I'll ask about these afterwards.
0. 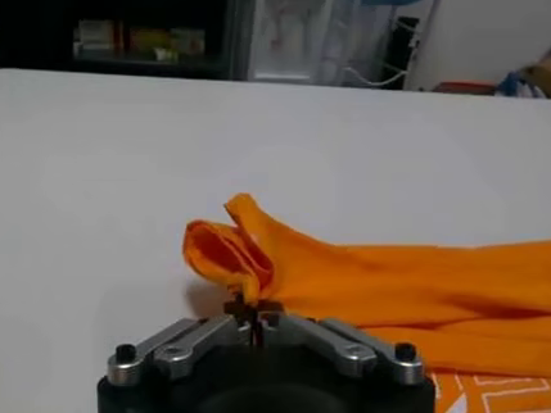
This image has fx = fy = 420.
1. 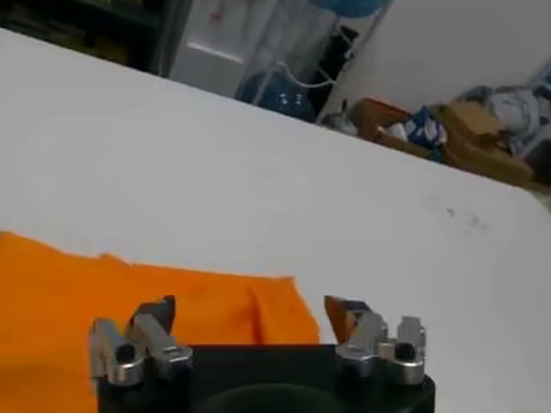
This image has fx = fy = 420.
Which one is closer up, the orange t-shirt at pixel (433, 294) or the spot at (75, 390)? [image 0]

The spot at (75, 390).

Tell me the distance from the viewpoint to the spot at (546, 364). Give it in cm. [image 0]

26.9 centimeters.

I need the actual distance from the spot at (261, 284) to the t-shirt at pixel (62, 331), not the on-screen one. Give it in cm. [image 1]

16.9 centimeters.

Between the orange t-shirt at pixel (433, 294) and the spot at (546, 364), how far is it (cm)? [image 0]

7.2 centimeters.

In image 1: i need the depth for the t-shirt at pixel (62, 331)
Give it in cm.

26.6 centimeters.

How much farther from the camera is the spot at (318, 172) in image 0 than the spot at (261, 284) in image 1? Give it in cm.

6.7 centimeters.

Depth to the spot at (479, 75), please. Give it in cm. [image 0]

237.5 centimeters.

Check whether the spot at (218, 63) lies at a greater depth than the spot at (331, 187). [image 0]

Yes.

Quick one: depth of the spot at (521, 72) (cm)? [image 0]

237.1 centimeters.

